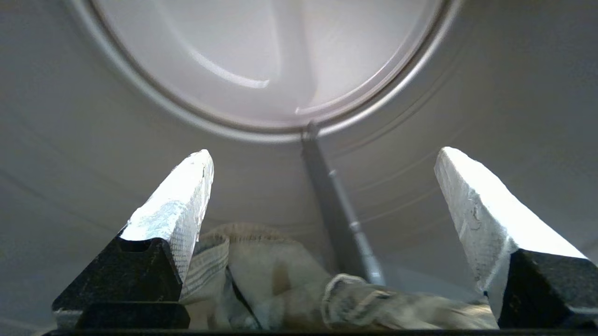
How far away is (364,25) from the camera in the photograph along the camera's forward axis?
562mm

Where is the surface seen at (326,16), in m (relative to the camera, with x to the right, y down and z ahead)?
(0.046, -0.277, 0.547)

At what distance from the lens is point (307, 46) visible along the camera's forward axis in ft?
1.869

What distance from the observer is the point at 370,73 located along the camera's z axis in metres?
0.609

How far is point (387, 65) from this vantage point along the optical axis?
601 millimetres

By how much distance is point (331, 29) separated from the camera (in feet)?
1.837

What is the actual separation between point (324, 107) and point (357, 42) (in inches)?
5.45

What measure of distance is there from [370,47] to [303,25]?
136mm

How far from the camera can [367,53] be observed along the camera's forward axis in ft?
1.939

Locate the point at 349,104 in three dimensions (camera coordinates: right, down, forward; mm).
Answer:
(101, -134, 629)

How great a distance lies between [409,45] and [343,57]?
0.130 m

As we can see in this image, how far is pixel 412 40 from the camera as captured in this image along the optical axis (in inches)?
22.71

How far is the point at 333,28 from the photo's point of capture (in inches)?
22.03

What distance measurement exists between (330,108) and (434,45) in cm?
22.6

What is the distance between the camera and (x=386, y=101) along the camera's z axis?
60.4 cm

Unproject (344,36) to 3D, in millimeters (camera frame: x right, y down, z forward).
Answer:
(82, -251, 569)
